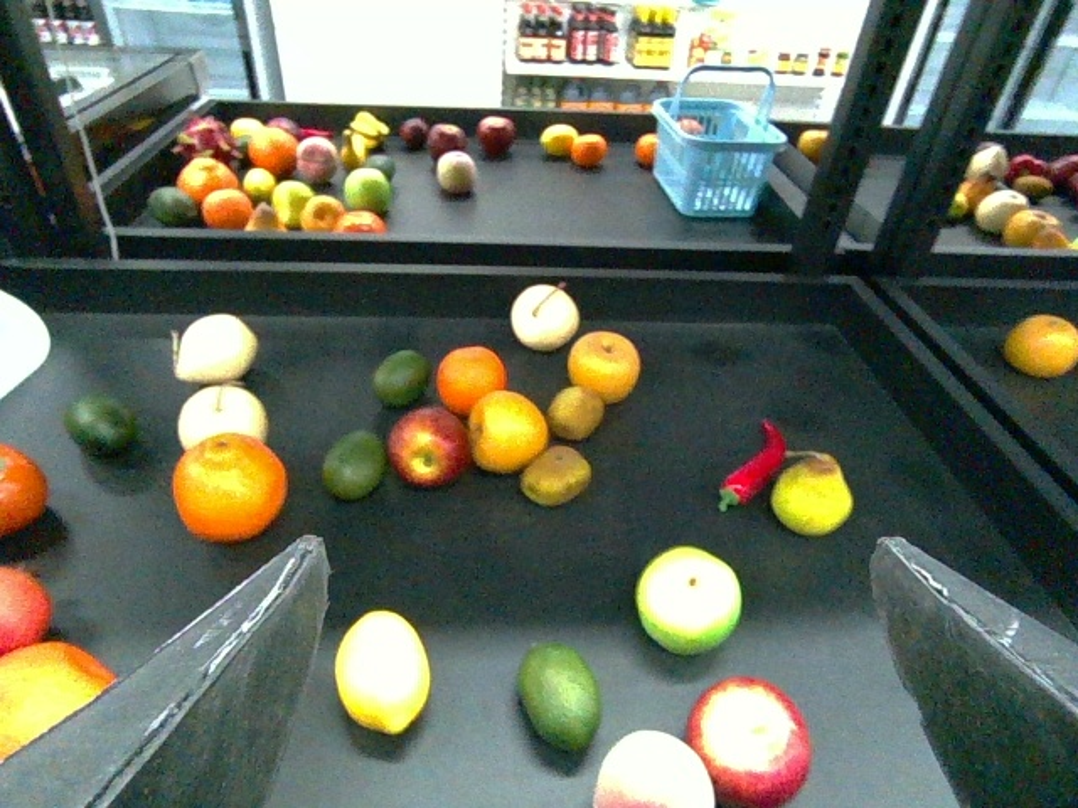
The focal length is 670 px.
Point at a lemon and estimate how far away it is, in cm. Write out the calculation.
Position in the image: (383, 665)
Opposite edges: (383, 610), (383, 733)
Size in the image = 733 - 610 = 123 px
Real size ≈ 8.9 cm
Distance from the camera = focal length · real size / size in the image = 670 · 8.9 / 123 = 48.5 cm
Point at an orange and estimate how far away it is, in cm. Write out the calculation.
Position in the image: (229, 480)
Opposite edges: (213, 436), (247, 537)
Size in the image = √((247 - 213)² + (537 - 436)²) = 107 px
Real size ≈ 9.6 cm
Distance from the camera = focal length · real size / size in the image = 670 · 9.6 / 107 = 60.1 cm
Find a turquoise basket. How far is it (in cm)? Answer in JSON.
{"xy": [713, 172], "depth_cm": 129.2}
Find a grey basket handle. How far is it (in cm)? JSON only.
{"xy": [765, 113], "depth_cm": 140.5}
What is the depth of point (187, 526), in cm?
59.9
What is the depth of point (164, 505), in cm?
65.9
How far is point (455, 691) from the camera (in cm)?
52.5
